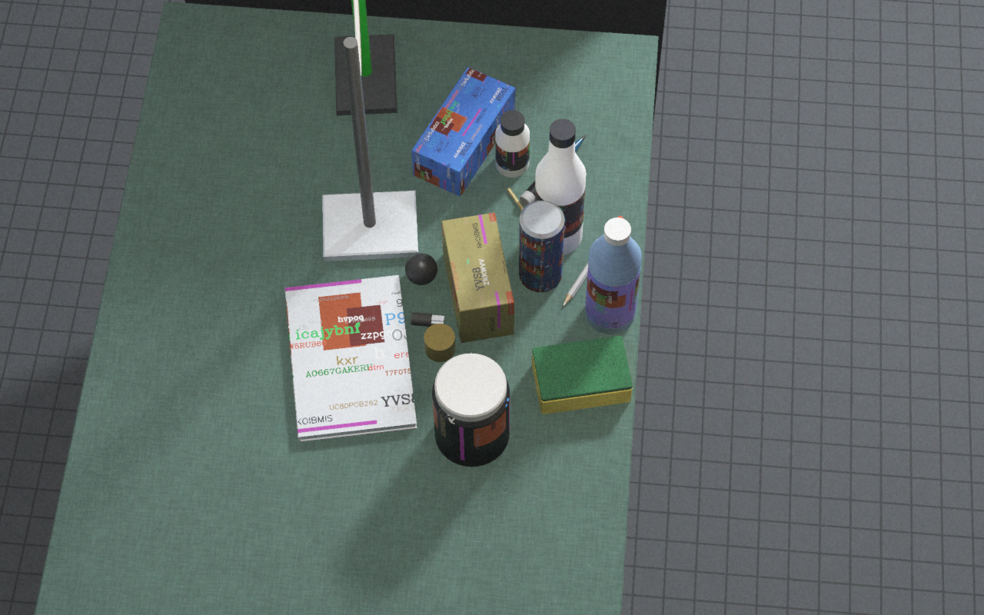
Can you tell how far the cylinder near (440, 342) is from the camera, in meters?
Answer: The depth is 2.48 metres.
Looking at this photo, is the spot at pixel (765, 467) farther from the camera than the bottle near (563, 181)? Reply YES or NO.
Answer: YES
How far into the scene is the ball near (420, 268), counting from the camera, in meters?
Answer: Roughly 2.52 metres.
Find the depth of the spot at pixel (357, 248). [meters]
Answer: That's 2.56 metres.
